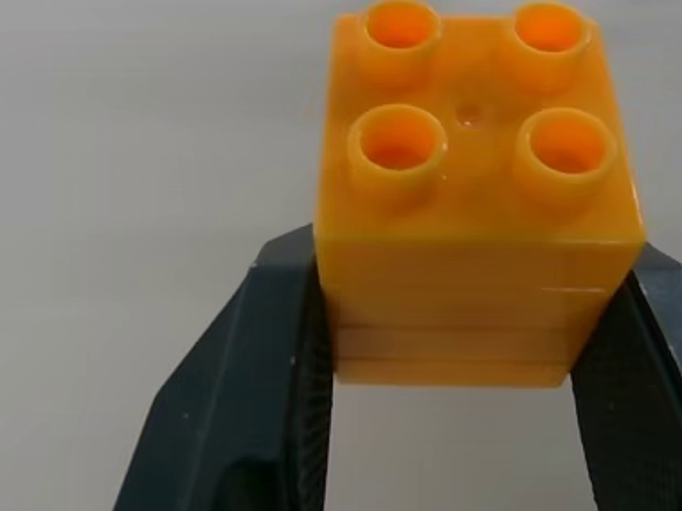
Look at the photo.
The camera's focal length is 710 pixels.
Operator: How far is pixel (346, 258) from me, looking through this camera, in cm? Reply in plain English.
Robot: The estimated depth of pixel (346, 258) from the camera is 7.3 cm.
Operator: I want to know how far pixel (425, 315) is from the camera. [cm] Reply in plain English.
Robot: The distance from the camera to pixel (425, 315) is 8.1 cm.
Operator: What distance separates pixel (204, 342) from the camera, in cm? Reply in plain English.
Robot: From where the picture was taken, pixel (204, 342) is about 7.2 cm away.
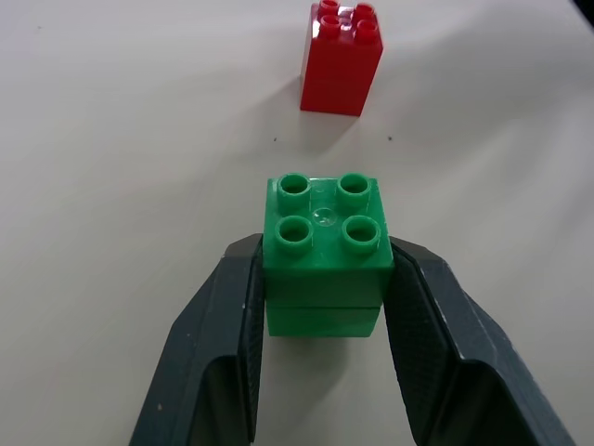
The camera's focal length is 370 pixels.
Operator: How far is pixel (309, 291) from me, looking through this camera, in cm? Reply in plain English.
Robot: The estimated depth of pixel (309, 291) from the camera is 9.2 cm.
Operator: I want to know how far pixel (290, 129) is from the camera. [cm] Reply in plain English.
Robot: The distance from the camera to pixel (290, 129) is 17.7 cm.
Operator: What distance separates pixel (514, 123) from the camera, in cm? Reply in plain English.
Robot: From where the picture was taken, pixel (514, 123) is about 18.8 cm away.
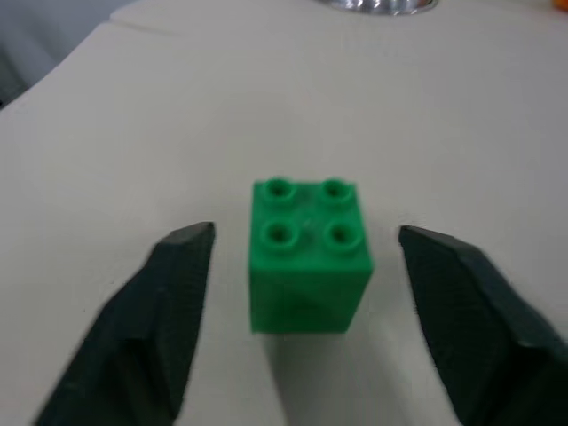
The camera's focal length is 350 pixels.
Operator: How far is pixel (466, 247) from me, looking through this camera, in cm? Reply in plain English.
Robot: The estimated depth of pixel (466, 247) from the camera is 7.8 cm.
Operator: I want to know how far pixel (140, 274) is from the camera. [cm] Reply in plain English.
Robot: The distance from the camera to pixel (140, 274) is 7.0 cm.
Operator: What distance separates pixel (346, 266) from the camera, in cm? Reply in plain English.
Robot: From where the picture was taken, pixel (346, 266) is about 8.7 cm away.
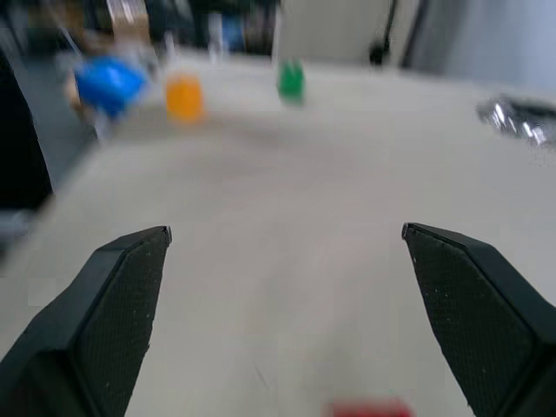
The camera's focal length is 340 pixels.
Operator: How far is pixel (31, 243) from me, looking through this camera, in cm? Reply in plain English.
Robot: The estimated depth of pixel (31, 243) from the camera is 22.8 cm.
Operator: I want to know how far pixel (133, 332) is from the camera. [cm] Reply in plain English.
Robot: The distance from the camera to pixel (133, 332) is 7.4 cm.
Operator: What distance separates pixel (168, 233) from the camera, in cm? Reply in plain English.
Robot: From where the picture was taken, pixel (168, 233) is about 10.4 cm away.
